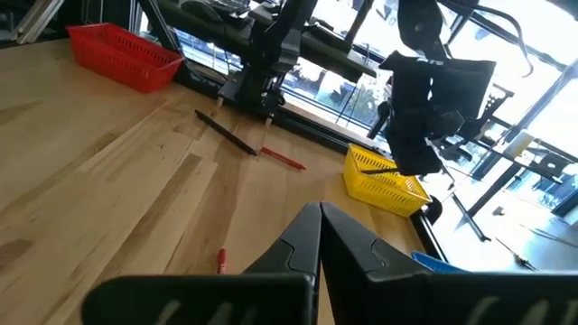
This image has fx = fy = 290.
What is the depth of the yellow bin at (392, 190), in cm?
50.1
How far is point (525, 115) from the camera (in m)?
3.513
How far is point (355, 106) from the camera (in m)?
3.501
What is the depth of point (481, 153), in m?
3.451
